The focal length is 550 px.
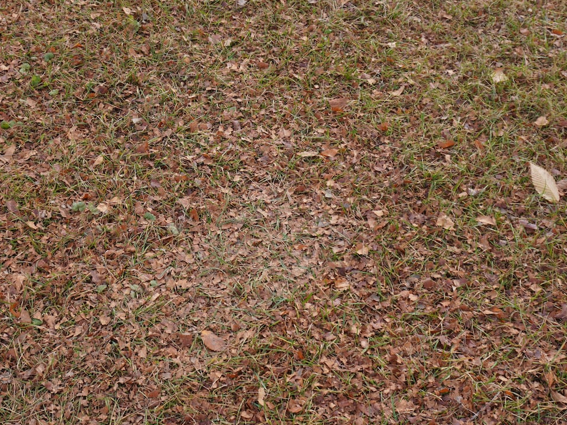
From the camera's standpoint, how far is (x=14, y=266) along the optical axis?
2558 millimetres

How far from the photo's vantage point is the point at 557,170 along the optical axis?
10.2ft

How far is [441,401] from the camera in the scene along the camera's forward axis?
2416 mm

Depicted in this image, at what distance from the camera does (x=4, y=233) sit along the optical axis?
2.64 meters

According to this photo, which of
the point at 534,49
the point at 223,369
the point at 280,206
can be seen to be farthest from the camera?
the point at 534,49

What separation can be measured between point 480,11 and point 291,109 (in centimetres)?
158

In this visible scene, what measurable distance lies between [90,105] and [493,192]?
7.60ft

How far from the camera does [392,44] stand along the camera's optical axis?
3.52m

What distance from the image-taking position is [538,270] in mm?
2782

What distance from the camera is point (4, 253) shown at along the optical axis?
8.50 feet

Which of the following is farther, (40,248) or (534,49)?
(534,49)

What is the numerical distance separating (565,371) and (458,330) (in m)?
0.48

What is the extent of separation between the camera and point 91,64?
128 inches

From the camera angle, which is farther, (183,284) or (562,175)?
(562,175)

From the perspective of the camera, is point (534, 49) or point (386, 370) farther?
point (534, 49)

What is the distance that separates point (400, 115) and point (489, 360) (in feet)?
4.74

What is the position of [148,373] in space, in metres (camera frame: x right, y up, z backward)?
(-0.59, -0.70, -2.37)

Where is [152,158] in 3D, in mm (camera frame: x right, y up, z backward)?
(-724, 300, -2969)

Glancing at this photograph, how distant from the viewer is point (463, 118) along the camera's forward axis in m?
3.26

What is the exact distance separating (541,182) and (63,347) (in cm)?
258

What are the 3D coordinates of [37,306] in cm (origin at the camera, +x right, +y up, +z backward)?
(-113, -43, -247)

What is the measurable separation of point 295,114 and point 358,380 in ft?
5.04

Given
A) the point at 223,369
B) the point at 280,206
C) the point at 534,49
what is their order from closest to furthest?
the point at 223,369, the point at 280,206, the point at 534,49
